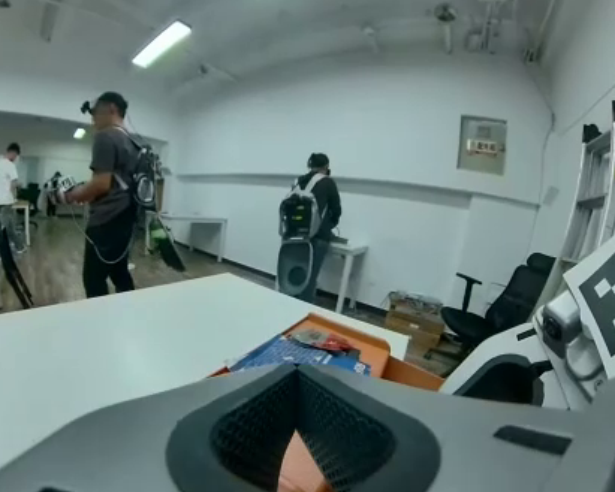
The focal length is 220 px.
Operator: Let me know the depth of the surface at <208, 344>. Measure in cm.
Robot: It's about 34.6 centimetres away.
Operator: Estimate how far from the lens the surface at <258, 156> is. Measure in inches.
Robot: Estimated at 119.7 inches.
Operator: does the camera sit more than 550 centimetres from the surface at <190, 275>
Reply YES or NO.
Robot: NO
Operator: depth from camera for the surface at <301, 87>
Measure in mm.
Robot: Roughly 2640 millimetres.
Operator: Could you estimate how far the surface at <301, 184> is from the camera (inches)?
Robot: 80.7 inches or so.
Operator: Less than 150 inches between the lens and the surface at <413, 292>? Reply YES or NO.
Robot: YES
